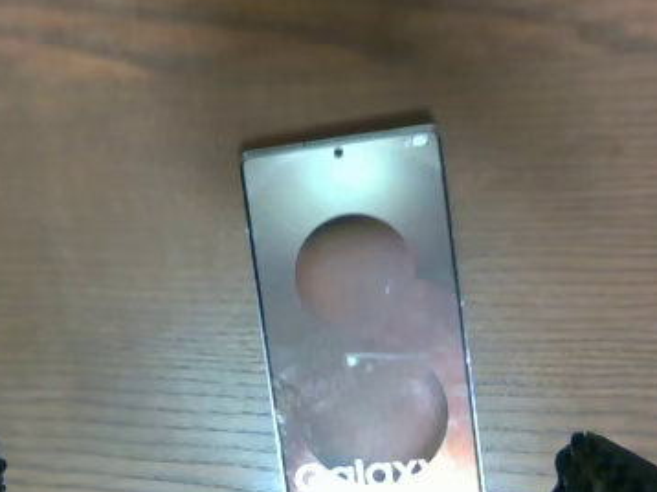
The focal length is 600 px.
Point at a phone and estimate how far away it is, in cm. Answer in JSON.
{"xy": [347, 191], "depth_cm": 22.4}
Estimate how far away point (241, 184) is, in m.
0.237
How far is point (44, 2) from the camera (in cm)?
23.8
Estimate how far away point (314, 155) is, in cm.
22.5
